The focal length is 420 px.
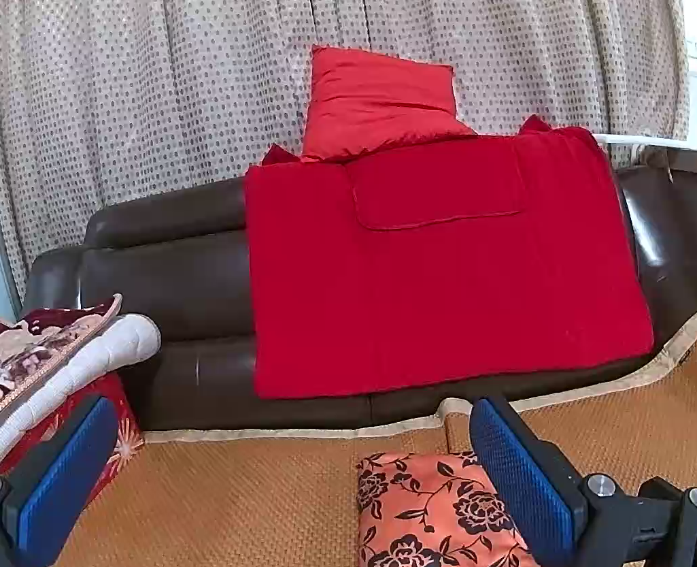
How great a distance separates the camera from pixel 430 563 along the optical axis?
1.226 ft

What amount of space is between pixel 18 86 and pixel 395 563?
154.9 cm

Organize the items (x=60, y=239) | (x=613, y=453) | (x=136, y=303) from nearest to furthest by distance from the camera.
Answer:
(x=613, y=453) → (x=136, y=303) → (x=60, y=239)

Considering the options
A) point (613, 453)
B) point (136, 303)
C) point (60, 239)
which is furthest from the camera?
point (60, 239)

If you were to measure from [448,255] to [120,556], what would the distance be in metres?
0.73

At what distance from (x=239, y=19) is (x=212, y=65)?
6.30 inches

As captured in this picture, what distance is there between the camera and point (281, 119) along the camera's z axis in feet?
3.52

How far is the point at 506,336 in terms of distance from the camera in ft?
2.37

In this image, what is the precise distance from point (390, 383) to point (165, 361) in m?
0.42

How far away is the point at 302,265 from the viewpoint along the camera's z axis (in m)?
0.75

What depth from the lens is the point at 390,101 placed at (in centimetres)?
86.6

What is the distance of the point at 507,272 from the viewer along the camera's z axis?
2.399ft

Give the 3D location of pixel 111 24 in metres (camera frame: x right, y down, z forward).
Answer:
(-0.672, -0.771, 0.915)

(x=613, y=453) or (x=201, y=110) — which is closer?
(x=613, y=453)

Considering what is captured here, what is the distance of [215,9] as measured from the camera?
96.1 centimetres

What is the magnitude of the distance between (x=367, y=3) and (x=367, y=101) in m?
0.42

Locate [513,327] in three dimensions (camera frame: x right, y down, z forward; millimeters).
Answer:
(303, 79, 724)

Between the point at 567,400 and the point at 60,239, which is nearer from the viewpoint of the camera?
the point at 567,400

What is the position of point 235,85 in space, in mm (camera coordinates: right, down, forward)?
(-299, -548, 1033)

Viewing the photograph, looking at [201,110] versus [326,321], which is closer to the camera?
[326,321]

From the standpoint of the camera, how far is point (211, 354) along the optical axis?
0.75 m

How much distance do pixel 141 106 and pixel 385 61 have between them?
0.69 meters

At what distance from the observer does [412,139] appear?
0.82 m
